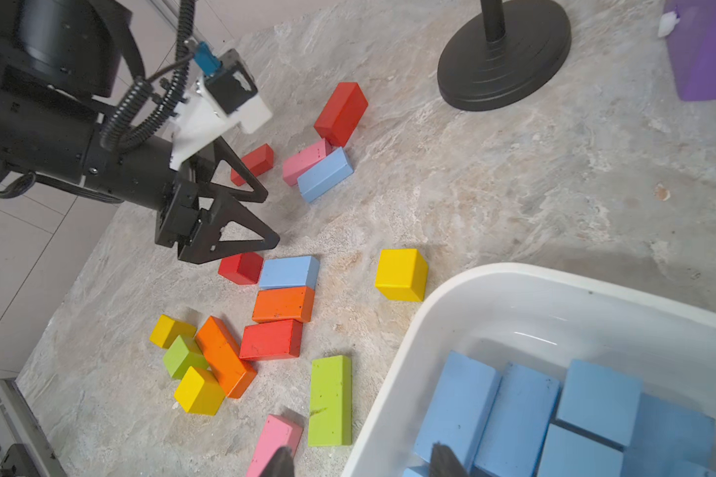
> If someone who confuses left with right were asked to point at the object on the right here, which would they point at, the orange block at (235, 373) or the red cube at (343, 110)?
the orange block
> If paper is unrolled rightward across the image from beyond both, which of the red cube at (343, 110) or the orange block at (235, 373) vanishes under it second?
the red cube
